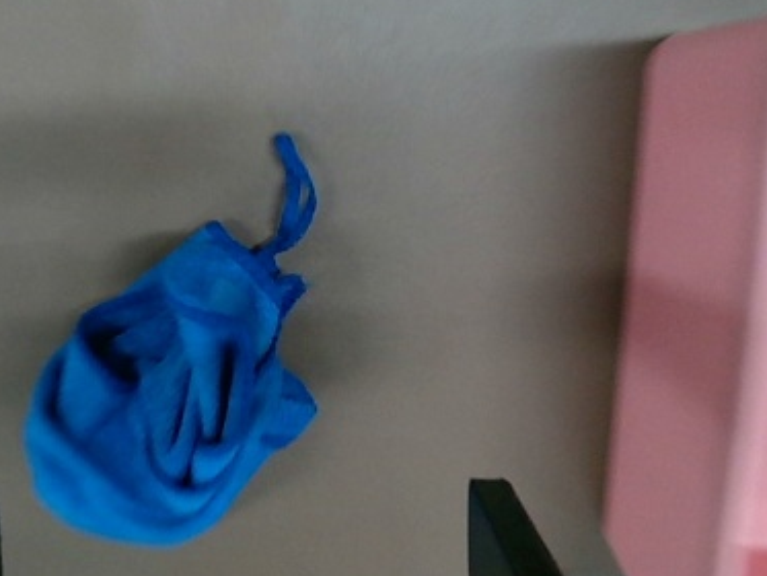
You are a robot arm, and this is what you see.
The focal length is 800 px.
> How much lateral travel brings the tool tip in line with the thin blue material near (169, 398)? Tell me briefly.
That's 2.7 cm to the left.
